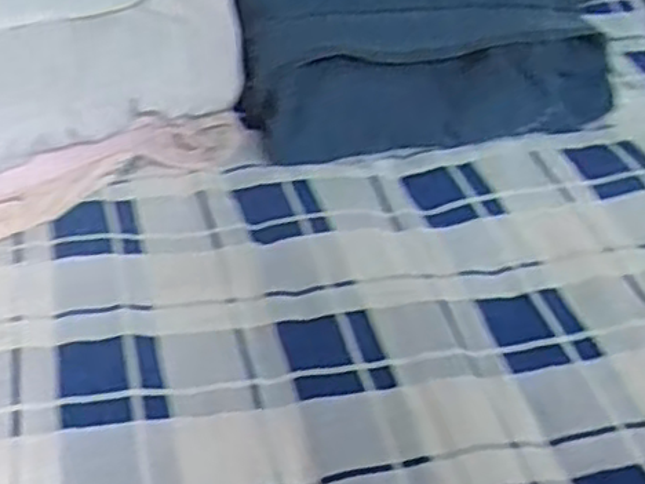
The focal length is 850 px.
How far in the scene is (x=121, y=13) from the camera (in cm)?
69.6

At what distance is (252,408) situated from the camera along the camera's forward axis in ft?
1.74

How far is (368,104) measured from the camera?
2.466 feet

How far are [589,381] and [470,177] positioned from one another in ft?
0.80

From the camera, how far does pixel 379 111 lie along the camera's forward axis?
2.499 feet

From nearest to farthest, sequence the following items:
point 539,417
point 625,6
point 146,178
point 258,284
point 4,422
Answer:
point 4,422
point 539,417
point 258,284
point 146,178
point 625,6

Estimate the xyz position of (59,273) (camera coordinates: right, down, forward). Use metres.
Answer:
(-0.187, 0.023, 0.594)

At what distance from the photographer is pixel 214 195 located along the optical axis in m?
0.70

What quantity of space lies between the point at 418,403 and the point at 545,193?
27.4cm

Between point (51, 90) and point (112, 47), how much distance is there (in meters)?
0.07

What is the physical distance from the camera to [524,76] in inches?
31.13

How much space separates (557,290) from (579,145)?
8.02 inches

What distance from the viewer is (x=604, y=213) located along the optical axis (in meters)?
0.73

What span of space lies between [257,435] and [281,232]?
19.8 centimetres

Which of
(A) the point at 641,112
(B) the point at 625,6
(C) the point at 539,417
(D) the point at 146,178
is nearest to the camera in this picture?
(C) the point at 539,417

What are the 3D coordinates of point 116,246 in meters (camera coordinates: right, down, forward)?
(-0.156, 0.003, 0.633)

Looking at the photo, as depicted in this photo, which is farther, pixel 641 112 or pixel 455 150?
pixel 641 112

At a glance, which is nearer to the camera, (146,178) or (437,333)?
(437,333)

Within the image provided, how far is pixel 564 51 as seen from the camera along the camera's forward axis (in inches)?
30.74

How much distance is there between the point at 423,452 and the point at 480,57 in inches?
15.84

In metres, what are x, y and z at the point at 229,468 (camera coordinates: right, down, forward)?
(-0.054, 0.132, 0.494)

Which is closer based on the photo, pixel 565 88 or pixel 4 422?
pixel 4 422

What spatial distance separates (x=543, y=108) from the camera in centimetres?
80.1
